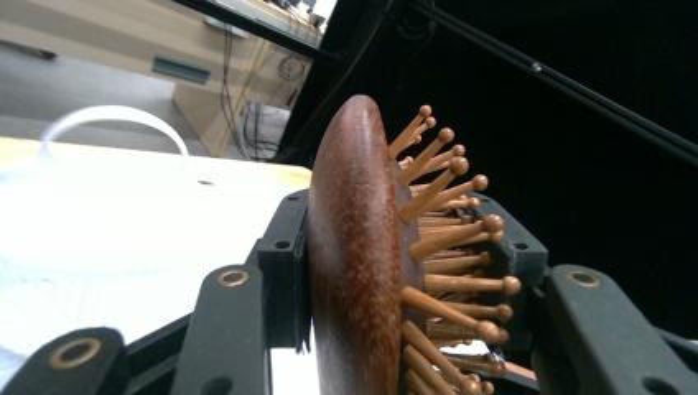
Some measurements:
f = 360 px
whats closer to the camera the spot at (145, 140) or the spot at (626, 20)

the spot at (626, 20)

between the spot at (203, 69) and the spot at (12, 158) which is further from camera

the spot at (203, 69)

distance camera the spot at (549, 148)

1.098 metres

Is the spot at (608, 91) set back farther from the camera than the spot at (83, 84)?

no

